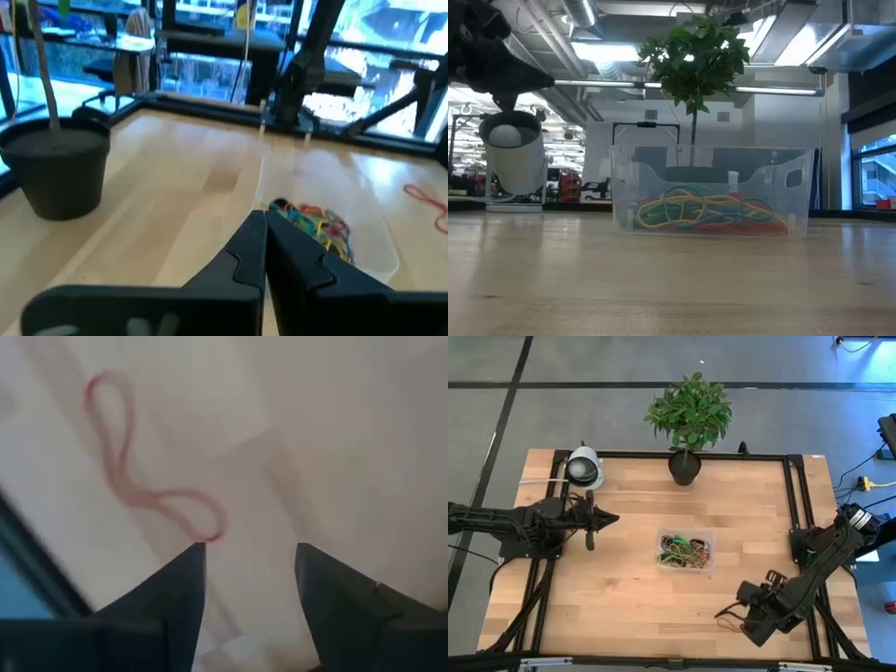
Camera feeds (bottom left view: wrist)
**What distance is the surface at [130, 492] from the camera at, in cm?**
about 21.6 centimeters

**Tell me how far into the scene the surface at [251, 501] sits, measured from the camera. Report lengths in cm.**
about 22.4 centimeters

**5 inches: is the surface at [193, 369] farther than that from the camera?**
yes

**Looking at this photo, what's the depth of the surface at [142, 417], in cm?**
about 20.0 centimeters

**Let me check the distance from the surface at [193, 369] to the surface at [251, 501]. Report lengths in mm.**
about 98 millimeters

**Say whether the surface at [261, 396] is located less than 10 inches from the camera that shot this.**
yes

